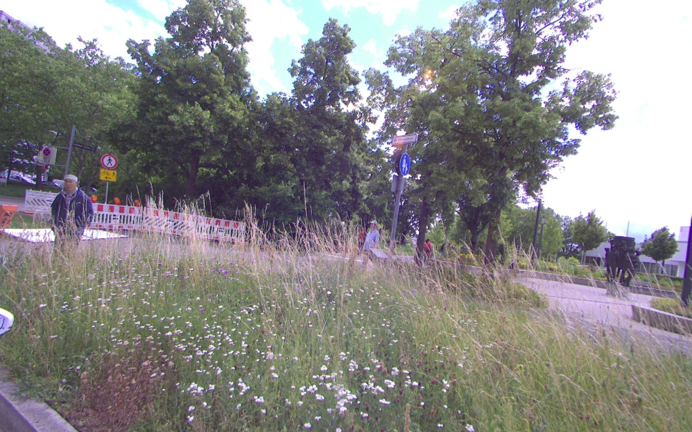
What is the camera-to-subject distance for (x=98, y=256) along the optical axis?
4.69m

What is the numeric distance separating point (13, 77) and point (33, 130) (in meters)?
5.38

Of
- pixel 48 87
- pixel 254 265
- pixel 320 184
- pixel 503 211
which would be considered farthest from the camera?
pixel 48 87

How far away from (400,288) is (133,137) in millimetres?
15266

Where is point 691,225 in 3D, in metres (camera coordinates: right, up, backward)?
(10.04, 0.02, -10.40)

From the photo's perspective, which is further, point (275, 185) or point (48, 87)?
point (48, 87)

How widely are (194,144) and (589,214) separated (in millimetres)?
32909

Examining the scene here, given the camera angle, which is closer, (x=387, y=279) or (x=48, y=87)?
(x=387, y=279)

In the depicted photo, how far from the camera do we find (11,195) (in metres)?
28.0

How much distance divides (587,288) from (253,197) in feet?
71.6

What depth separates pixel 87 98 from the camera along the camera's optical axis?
28.2 metres

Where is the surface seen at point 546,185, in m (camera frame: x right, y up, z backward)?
(7.18, 1.41, -12.83)

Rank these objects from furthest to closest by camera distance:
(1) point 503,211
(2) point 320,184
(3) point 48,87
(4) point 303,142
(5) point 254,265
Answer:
1. (3) point 48,87
2. (4) point 303,142
3. (2) point 320,184
4. (1) point 503,211
5. (5) point 254,265

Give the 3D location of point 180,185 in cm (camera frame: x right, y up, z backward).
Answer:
(-1011, 232, -2157)

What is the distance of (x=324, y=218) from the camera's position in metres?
18.7

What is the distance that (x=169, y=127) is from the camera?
15802 millimetres

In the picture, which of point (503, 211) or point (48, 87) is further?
point (48, 87)

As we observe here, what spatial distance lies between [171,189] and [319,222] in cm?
775

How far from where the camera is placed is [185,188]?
1929 cm

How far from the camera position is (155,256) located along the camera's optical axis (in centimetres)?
505

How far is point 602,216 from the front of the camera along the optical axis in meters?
31.4

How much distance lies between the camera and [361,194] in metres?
20.2

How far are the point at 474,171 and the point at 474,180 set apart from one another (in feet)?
1.81
